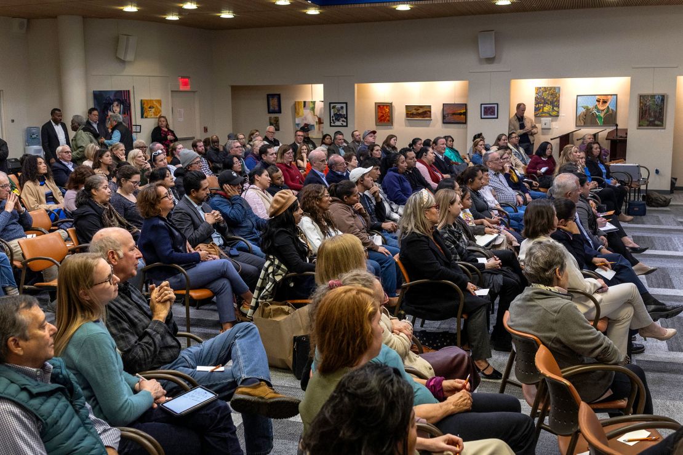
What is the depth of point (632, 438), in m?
2.875
